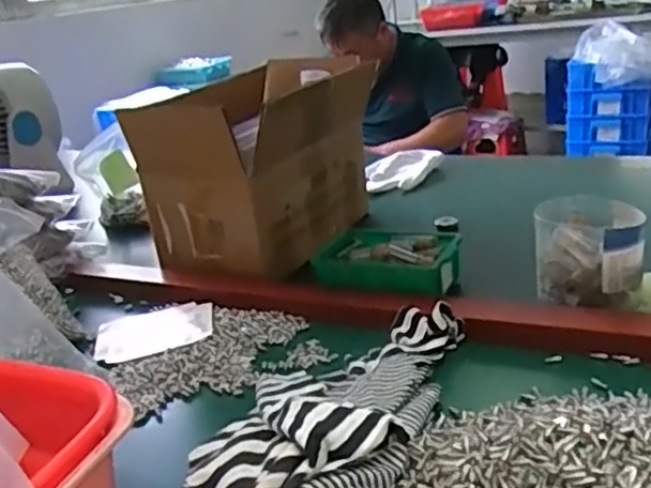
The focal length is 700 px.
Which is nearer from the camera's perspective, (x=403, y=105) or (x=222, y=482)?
(x=222, y=482)

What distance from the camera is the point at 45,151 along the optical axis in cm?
119.7

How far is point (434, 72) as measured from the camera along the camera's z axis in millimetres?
2007

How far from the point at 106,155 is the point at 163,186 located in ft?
0.961

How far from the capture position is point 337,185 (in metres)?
0.928

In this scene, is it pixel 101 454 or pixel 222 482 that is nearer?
pixel 101 454

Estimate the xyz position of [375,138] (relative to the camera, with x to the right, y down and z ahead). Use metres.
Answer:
(0.146, -0.310, 2.063)

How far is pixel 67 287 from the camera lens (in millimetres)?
890

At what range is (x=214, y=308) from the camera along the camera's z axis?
761 mm

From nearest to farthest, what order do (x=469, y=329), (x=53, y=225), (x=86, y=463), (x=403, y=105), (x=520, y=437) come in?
(x=86, y=463) → (x=520, y=437) → (x=469, y=329) → (x=53, y=225) → (x=403, y=105)

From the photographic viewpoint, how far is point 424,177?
3.685 feet

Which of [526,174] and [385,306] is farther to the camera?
[526,174]

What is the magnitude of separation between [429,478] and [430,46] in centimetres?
170.8

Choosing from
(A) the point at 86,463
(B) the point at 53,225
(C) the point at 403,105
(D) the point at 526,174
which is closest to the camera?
(A) the point at 86,463

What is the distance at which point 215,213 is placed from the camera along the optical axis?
804 millimetres

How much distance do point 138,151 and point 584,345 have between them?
0.530 meters

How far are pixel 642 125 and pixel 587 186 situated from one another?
1848mm

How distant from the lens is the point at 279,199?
80.4cm

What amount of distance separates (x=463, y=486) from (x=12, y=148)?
1002 millimetres

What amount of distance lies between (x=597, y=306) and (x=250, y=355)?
0.334m

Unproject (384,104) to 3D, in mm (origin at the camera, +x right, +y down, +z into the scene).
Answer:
(171, -404, 2031)

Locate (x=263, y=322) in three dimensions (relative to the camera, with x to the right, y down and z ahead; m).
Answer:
(-0.064, 0.082, 0.726)

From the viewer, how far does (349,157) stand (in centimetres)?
94.4
